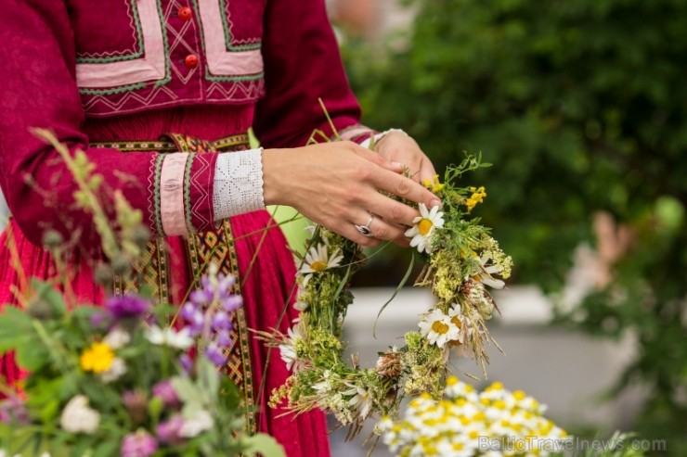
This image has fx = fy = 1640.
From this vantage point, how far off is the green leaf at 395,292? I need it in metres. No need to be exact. 1.7 metres
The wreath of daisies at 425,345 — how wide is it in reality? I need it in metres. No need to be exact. 0.3 metres
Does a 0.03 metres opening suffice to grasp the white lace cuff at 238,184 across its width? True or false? False
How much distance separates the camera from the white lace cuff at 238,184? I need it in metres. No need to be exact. 1.7 metres
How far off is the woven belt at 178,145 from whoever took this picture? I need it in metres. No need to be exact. 1.8 metres
